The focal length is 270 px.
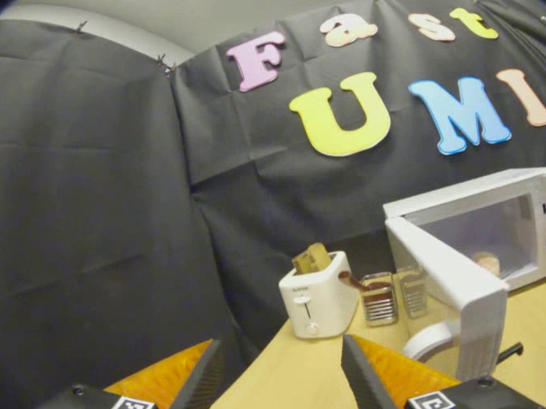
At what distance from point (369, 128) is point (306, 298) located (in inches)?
26.66

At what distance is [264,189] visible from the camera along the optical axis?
0.96 meters

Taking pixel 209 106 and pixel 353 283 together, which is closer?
pixel 353 283

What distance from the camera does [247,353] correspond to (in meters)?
0.94

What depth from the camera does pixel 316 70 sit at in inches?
36.69

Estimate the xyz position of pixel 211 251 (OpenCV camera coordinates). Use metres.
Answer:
(-0.242, 0.206, 0.979)

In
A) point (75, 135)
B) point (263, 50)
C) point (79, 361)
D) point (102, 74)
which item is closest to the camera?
point (79, 361)

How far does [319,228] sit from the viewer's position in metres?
0.89

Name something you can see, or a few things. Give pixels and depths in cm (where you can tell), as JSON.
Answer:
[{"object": "white microwave", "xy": [538, 214]}, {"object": "white toaster", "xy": [317, 298], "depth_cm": 51.5}]

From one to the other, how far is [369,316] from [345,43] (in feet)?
3.79

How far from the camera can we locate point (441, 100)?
74.4 cm

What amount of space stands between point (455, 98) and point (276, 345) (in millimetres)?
1100

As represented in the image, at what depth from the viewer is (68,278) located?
50.2 cm

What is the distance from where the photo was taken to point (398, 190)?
80.3 centimetres

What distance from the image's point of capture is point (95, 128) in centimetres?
70.0

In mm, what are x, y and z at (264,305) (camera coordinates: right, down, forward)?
(-37, 454, 963)

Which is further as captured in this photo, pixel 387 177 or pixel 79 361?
pixel 387 177

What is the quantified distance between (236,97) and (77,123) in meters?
0.66
